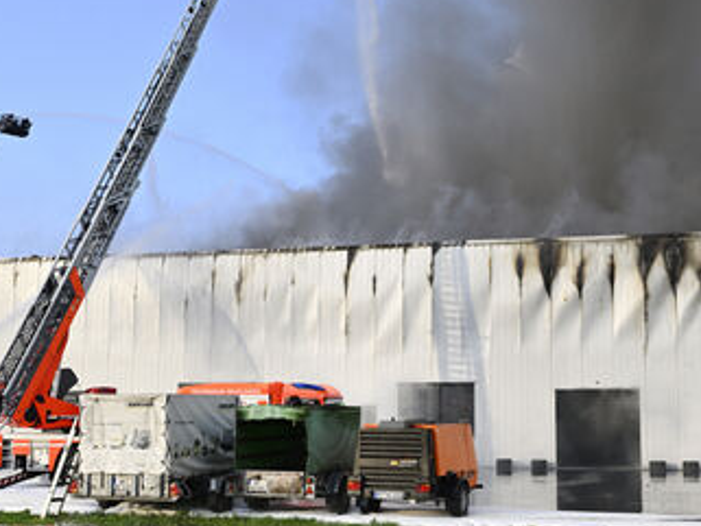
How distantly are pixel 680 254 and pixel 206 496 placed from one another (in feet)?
63.7

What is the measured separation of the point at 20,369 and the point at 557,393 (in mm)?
16785

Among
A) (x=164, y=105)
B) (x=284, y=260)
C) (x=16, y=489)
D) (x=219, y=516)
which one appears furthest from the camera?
(x=284, y=260)

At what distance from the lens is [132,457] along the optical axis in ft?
58.4

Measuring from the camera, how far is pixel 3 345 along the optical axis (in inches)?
1538

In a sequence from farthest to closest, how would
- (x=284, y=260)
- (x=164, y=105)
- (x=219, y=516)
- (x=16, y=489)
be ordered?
(x=284, y=260)
(x=164, y=105)
(x=16, y=489)
(x=219, y=516)

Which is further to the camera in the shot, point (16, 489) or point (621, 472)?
point (621, 472)

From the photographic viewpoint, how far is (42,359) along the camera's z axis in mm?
26145

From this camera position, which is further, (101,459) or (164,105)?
(164,105)

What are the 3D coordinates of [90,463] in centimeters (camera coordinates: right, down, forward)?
(-469, 365, 1800)

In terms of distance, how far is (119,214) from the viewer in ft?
94.6

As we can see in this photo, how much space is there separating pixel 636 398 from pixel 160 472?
62.6 ft

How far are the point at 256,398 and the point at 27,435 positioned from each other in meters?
5.51

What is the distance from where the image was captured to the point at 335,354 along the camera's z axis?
114 ft

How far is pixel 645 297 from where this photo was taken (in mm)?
31533

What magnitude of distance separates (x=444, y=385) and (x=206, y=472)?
52.4 ft

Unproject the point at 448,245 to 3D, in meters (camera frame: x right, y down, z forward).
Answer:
(3.46, -0.61, 33.97)

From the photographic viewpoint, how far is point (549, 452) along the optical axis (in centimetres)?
3180

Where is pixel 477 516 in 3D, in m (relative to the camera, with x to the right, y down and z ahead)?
(2.29, 4.57, 17.38)

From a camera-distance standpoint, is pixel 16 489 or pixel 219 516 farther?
pixel 16 489

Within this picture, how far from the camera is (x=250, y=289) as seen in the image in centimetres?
3619

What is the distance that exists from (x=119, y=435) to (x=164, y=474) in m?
1.20

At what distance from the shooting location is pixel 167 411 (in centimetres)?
1763
